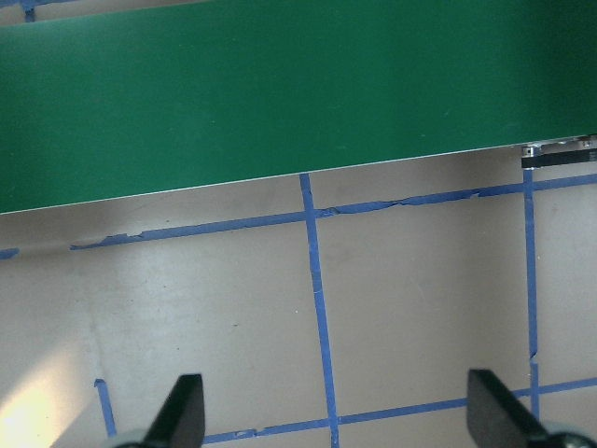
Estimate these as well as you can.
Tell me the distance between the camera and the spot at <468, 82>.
Roughly 0.377 m from the viewpoint.
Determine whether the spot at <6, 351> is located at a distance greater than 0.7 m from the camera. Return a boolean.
false
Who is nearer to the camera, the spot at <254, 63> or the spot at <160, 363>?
The spot at <254, 63>, I think.
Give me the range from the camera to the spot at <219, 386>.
Approximately 0.481 m.
